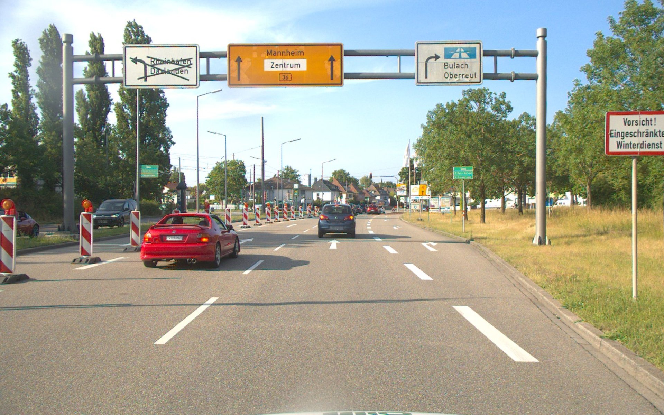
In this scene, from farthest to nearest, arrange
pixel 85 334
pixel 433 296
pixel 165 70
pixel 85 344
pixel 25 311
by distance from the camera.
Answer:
1. pixel 165 70
2. pixel 433 296
3. pixel 25 311
4. pixel 85 334
5. pixel 85 344

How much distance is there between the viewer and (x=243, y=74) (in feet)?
66.6

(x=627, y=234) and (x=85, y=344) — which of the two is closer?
(x=85, y=344)

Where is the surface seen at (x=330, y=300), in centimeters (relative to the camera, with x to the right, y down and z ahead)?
(-10, 145, 883)

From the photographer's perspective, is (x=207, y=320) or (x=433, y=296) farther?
(x=433, y=296)

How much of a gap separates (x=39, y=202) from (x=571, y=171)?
46217 millimetres

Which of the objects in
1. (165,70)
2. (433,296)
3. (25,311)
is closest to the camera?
(25,311)

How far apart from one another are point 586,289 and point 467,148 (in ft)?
97.7

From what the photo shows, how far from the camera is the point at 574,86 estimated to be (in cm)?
2882

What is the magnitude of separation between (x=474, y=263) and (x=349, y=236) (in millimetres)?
10719

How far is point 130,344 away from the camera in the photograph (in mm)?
5986

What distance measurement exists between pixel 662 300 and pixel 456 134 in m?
33.0

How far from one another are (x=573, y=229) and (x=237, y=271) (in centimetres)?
1878

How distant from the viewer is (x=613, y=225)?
23.9m

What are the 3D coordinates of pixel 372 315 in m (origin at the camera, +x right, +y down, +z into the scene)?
(0.49, 1.49, 7.80)

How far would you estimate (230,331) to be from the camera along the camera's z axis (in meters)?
6.63

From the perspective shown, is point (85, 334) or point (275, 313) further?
point (275, 313)

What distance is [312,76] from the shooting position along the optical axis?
794 inches

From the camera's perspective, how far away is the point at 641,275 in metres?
10.7

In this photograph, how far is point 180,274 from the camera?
11774 millimetres

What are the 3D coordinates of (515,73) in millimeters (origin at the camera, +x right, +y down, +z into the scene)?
(6428, -4491, 20146)

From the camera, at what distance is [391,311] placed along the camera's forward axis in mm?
8056

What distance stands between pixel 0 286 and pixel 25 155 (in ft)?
153
